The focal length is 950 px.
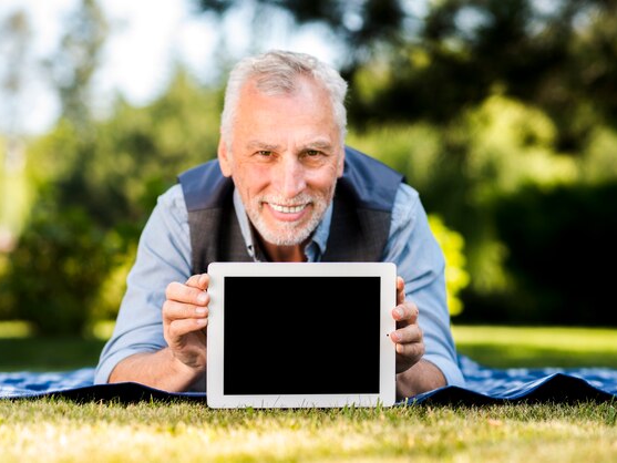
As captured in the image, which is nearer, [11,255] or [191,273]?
[191,273]

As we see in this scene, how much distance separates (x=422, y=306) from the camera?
127 inches

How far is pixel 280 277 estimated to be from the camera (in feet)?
8.69

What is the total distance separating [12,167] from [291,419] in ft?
119

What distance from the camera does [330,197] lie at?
10.1 feet

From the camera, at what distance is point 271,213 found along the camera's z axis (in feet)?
10.0

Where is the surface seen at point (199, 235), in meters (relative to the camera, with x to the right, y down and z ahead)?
(-0.39, 0.01, 3.38)

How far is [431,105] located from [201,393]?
4.77 metres

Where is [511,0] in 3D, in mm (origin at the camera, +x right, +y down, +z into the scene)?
(1470, -1675, 6850)

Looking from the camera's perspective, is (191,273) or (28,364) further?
(28,364)

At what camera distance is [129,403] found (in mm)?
2744

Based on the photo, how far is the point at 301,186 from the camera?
296 centimetres

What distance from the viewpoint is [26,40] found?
37793 millimetres

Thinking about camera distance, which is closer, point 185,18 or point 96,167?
point 185,18

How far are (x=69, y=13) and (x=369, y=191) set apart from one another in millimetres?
36652

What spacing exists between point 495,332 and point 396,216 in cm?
1100

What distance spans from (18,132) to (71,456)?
1479 inches

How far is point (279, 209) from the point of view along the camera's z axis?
3.04 m

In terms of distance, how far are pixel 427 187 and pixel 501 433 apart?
498 inches

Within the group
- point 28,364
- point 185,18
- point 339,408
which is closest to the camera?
point 339,408

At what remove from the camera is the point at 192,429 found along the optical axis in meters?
2.28

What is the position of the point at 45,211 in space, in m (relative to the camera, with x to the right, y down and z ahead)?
(-2.95, -0.23, 10.71)

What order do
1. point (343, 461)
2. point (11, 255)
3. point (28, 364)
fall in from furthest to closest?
point (11, 255)
point (28, 364)
point (343, 461)
